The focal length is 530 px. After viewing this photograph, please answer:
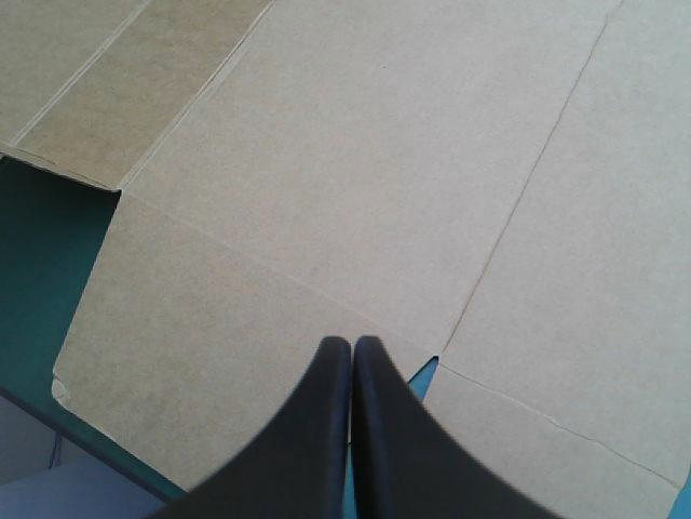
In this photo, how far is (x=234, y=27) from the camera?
1.096 feet

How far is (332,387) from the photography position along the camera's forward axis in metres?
0.09

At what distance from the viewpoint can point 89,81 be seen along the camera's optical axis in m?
0.33

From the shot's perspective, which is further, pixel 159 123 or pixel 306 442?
pixel 159 123

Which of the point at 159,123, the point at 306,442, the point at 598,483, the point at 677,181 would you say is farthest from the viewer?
the point at 159,123

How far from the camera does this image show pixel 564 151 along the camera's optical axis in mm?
270

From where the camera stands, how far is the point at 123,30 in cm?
34.5

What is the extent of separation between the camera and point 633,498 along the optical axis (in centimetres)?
20.1

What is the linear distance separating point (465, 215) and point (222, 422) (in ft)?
0.48

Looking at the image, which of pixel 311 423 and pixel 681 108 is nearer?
pixel 311 423

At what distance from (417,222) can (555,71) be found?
11.8 centimetres

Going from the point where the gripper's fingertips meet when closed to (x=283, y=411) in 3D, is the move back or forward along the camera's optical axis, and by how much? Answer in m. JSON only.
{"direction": "back", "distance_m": 0.035}

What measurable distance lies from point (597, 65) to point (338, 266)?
179 mm

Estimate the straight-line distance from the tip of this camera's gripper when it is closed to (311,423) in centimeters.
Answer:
4.0

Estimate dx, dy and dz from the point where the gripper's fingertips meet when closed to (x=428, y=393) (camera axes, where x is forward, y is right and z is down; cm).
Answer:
(10.4, 3.4, 3.5)

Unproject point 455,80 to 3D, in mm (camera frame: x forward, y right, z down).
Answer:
(297, 61, -85)

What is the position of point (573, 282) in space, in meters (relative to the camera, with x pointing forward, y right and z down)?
(0.240, 0.103, 0.022)

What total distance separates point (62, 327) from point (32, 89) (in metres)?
0.16

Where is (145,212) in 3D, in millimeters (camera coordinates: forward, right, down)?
(282, -105, -12)

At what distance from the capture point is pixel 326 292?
0.25 metres

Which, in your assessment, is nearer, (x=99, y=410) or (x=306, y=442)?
(x=306, y=442)

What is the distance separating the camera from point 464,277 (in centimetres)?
24.7

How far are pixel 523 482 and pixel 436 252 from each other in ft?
0.33

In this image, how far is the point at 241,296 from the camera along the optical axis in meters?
0.26

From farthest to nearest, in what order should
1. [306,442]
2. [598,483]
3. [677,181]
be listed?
[677,181] > [598,483] > [306,442]

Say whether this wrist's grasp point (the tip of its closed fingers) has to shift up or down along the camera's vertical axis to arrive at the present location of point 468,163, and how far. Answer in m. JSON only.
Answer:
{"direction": "up", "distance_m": 0.068}

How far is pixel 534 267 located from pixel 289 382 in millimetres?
122
